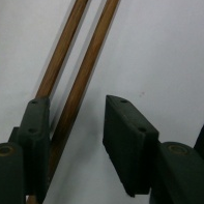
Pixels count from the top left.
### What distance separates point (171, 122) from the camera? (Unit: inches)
The camera is 4.8 inches from point (171, 122).

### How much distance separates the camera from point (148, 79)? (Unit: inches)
4.7 inches from the camera.

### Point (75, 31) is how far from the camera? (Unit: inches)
Approximately 4.4 inches.

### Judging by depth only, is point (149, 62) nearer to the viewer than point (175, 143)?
nope

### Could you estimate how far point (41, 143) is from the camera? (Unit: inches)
Depth: 2.6 inches.

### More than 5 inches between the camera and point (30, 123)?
nope

